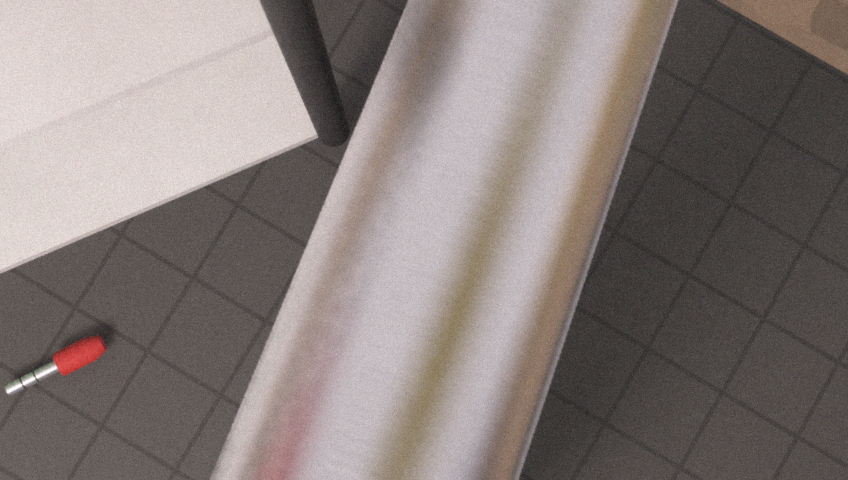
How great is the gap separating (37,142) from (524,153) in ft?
1.389

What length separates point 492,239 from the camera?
270 mm

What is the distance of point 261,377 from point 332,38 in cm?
40.0

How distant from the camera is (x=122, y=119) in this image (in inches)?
24.95

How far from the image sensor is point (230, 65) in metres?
0.637

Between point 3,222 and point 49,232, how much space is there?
25 mm

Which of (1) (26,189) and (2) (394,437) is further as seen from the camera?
(1) (26,189)

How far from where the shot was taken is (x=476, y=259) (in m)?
0.267

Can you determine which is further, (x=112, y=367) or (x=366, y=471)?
(x=112, y=367)

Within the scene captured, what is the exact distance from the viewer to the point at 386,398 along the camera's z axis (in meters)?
0.257

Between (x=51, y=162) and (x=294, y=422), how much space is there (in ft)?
1.364

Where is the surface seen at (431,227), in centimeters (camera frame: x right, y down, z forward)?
(0.2, -0.3, 26.9)

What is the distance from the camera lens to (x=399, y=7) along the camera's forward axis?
2.134 ft

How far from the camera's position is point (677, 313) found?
633 millimetres

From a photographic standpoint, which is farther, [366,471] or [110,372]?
[110,372]

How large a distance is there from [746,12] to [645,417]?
0.943 m

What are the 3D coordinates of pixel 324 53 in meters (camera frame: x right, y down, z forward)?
(-0.040, -0.074, 0.478)

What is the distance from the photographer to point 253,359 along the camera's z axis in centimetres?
62.9

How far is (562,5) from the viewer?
0.943ft

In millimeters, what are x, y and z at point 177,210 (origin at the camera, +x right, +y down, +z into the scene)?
(-131, -16, 638)

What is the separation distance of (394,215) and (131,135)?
1.288 feet
